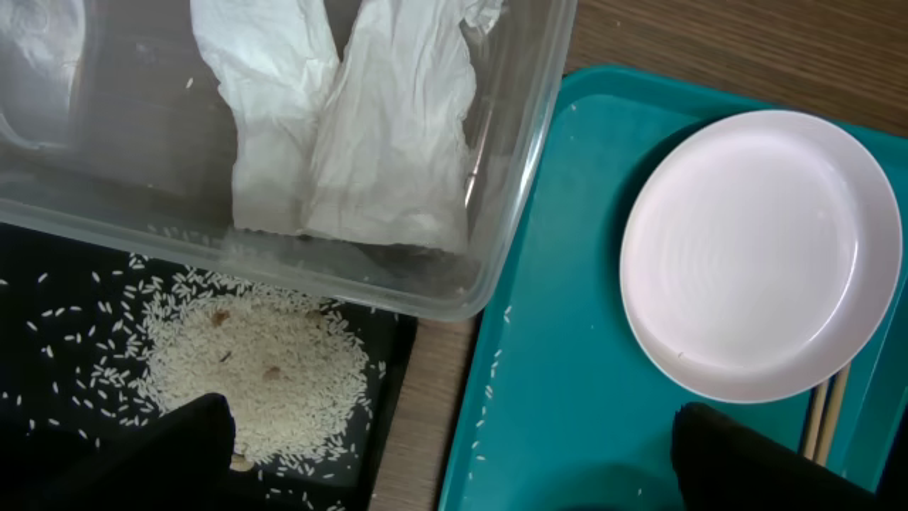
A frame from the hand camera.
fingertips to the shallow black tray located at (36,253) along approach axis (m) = 0.18
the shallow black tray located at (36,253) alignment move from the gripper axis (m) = 0.25 left and 0.05 down
